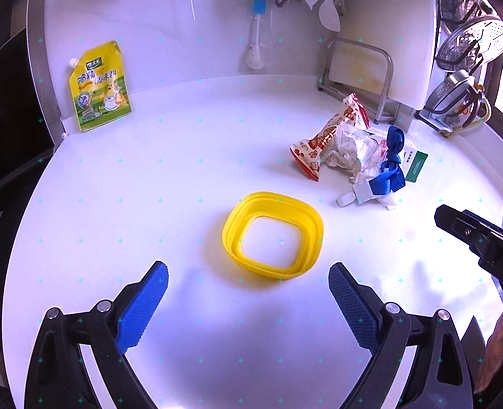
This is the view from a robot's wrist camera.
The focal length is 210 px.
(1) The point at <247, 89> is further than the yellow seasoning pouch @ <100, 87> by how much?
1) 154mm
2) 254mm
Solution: 1
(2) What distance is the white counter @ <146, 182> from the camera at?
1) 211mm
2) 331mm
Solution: 1
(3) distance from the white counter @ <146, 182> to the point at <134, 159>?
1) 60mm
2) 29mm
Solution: 1
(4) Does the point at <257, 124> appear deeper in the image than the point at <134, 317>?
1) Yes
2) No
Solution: 1
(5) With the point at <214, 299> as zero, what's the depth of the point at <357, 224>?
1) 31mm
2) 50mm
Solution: 2
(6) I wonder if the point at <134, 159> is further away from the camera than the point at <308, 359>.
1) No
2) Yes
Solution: 2
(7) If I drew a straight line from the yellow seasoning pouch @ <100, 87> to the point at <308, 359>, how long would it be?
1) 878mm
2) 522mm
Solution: 2
